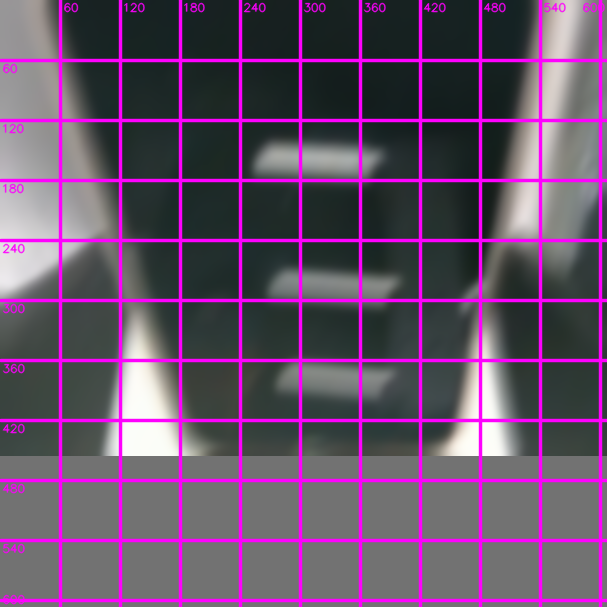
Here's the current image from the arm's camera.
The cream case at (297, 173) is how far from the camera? 11.8 centimetres
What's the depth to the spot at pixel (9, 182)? 13.7 centimetres
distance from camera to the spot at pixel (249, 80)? 10.6 centimetres
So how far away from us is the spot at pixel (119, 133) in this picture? 11.3 centimetres
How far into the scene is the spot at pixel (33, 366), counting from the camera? 8.3 centimetres
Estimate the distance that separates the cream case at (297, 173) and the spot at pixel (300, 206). 0.7 centimetres
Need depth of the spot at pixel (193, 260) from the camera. 13.1 centimetres
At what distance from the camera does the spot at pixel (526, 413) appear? 9.6 centimetres
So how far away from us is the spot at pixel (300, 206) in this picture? 12.2 centimetres
